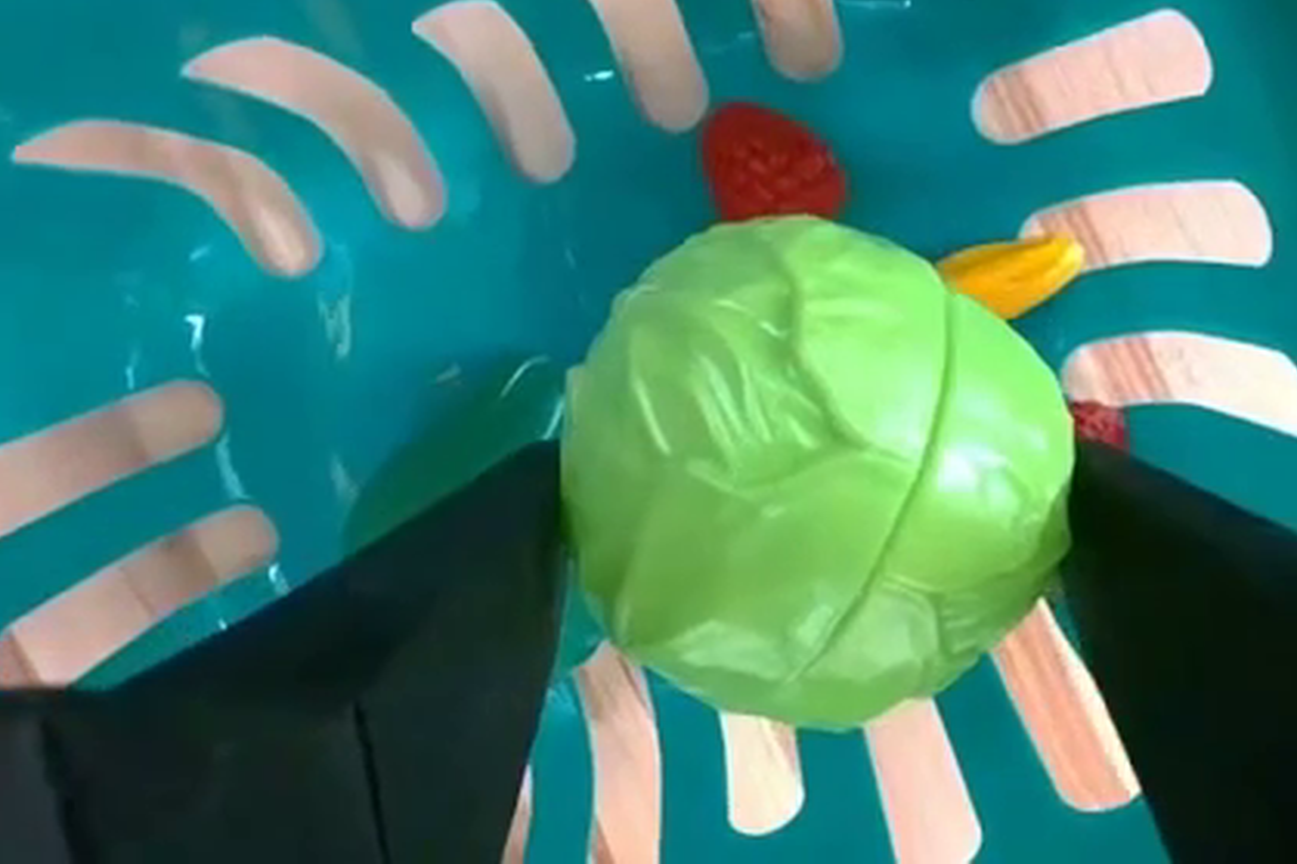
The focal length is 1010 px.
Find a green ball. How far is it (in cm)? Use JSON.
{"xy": [821, 425], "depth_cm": 8.7}
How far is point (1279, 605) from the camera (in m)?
0.07
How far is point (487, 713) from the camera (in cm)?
7.9
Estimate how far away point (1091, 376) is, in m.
0.19
